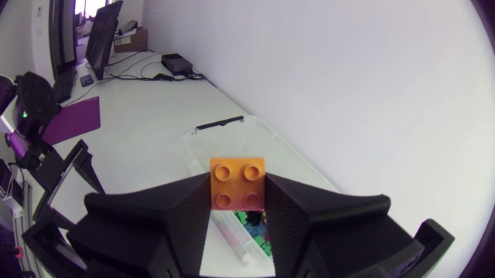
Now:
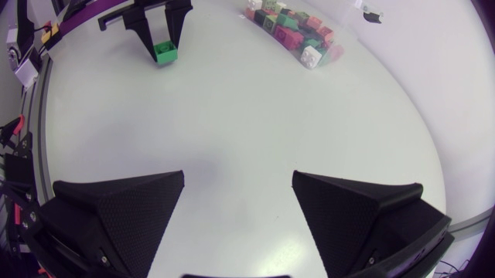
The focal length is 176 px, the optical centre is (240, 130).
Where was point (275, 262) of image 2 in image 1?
out of view
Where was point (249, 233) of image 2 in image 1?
out of view
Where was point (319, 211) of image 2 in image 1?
on the gripper
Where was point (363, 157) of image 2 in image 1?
out of view
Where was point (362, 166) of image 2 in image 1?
out of view
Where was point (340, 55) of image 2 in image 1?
hidden
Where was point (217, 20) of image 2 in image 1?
hidden
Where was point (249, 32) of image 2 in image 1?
hidden
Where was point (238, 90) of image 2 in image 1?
out of view
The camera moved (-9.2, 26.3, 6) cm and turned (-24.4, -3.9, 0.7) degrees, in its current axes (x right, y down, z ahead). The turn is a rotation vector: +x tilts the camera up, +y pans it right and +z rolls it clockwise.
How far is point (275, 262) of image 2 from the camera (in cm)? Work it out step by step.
Same point in image 1: out of view, so can't triangulate
Depth ≈ 15.8 cm
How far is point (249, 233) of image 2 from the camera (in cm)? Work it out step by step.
Same point in image 1: out of view, so can't triangulate
Depth ≈ 17.2 cm
